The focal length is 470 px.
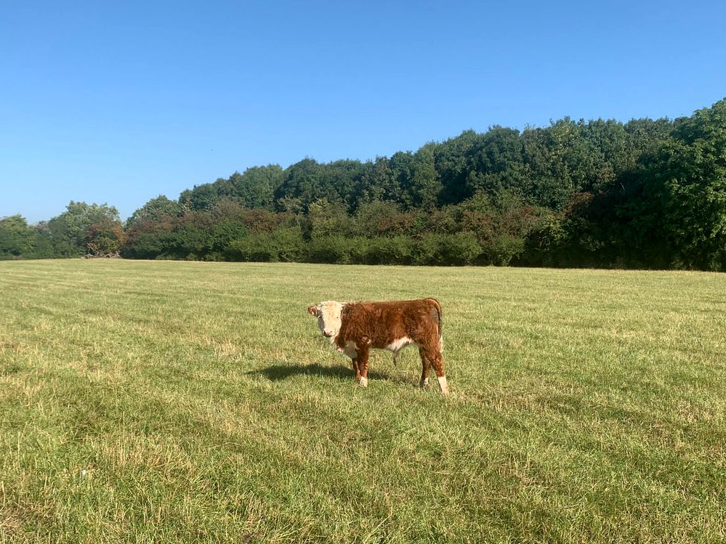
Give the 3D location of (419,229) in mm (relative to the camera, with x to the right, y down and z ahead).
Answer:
(7130, -5209, 59296)

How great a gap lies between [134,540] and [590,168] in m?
64.8

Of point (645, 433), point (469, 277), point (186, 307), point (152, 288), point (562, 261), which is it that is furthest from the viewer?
point (562, 261)

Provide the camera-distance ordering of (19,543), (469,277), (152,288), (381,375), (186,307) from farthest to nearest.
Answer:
1. (469,277)
2. (152,288)
3. (186,307)
4. (381,375)
5. (19,543)

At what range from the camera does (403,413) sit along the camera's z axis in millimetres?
6041

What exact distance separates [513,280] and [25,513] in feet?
84.9

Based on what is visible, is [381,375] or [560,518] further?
[381,375]

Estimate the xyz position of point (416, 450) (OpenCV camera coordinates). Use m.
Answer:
(0.56, 1.89, 4.93)

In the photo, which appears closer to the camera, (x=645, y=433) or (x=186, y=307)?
(x=645, y=433)

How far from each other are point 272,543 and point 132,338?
937 cm

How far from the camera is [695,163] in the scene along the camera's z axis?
38.6m

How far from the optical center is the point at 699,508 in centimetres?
377

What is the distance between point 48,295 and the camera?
20.9m

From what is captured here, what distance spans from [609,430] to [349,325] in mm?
3828

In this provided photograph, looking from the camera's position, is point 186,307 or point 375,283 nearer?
point 186,307

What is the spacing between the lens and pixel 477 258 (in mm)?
51420

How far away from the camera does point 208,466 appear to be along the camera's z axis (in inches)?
183

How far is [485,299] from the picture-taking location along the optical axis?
1787cm

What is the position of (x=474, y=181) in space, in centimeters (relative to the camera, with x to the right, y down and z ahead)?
(1669, -1332, 7056)

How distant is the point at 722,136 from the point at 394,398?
43.4m

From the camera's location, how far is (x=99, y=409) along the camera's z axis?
6434mm

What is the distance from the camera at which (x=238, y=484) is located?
14.0 ft

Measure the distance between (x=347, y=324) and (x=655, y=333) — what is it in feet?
26.4
